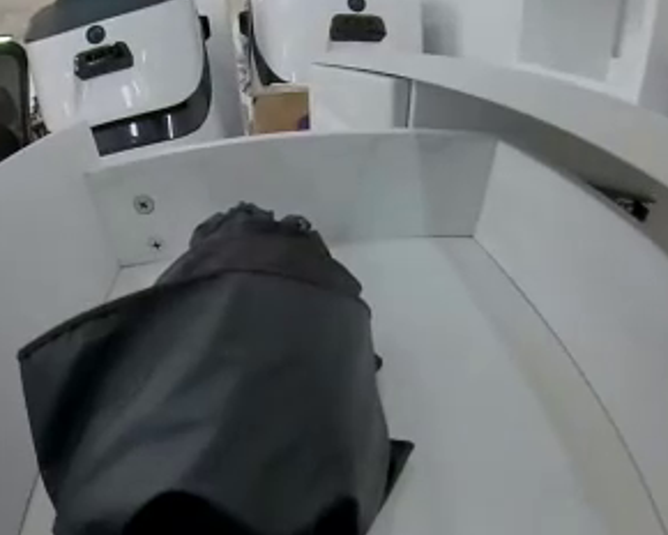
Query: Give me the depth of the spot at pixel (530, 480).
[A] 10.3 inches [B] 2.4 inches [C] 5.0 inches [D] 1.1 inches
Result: [C]
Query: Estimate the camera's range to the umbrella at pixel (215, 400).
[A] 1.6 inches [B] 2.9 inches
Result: [B]
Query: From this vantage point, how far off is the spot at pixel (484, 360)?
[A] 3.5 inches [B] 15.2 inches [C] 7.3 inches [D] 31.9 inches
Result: [C]
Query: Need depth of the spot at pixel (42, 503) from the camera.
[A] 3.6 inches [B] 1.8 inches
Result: [A]
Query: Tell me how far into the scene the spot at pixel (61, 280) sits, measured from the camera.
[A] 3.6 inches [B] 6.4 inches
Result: [B]
